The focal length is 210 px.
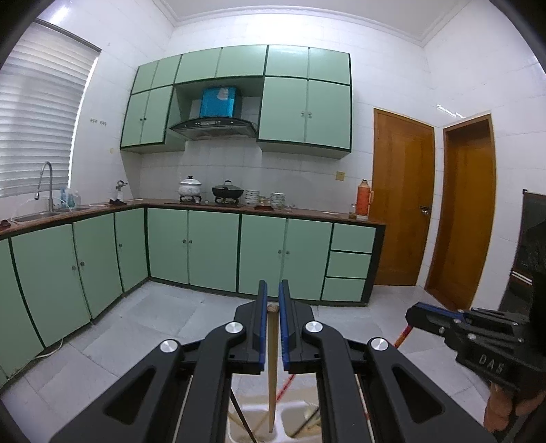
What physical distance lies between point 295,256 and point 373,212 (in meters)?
1.09

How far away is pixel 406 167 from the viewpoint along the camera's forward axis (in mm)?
2011

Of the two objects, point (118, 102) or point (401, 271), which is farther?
point (401, 271)

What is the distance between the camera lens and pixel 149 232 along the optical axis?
1757 millimetres

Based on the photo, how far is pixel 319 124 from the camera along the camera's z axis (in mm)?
1605

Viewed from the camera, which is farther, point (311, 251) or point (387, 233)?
point (387, 233)

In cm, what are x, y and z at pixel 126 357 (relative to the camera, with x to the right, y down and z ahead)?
(-86.2, 78.2, 81.9)

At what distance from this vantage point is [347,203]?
2122mm

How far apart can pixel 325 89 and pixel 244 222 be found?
136.4cm

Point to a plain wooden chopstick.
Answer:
(271, 369)

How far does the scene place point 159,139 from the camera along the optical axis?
1.72m

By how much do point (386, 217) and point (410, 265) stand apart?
2.386 ft

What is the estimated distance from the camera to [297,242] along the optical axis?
1.66m

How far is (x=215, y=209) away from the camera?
5.510 feet

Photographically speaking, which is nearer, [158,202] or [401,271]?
[158,202]

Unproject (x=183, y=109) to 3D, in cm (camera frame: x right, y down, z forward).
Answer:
(-96.9, -124.4, 193.7)

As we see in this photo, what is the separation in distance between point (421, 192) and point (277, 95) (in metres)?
1.91

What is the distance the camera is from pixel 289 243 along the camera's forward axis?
5.477 feet

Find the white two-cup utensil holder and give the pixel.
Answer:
[279,423]
